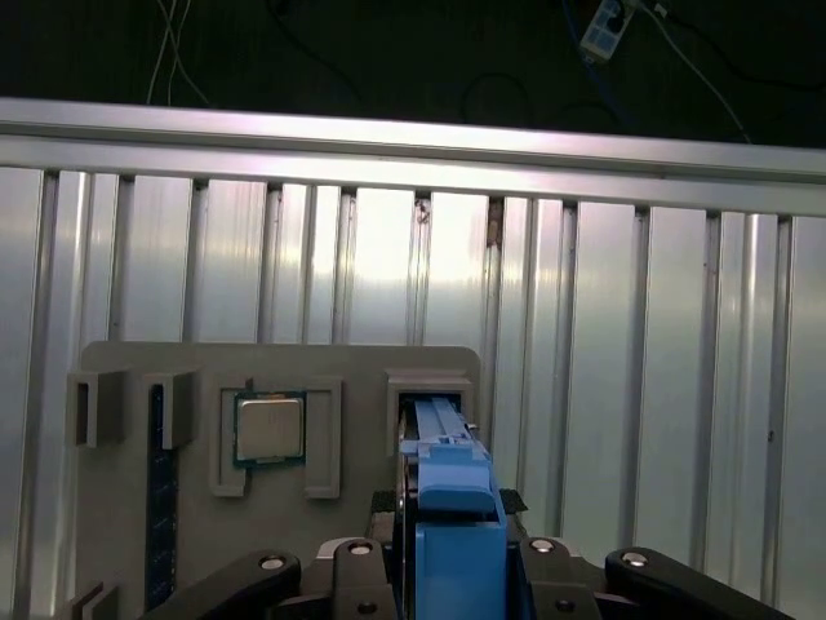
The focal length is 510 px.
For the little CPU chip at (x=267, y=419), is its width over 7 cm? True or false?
False.
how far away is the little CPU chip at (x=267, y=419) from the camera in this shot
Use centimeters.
Its depth is about 25 cm.
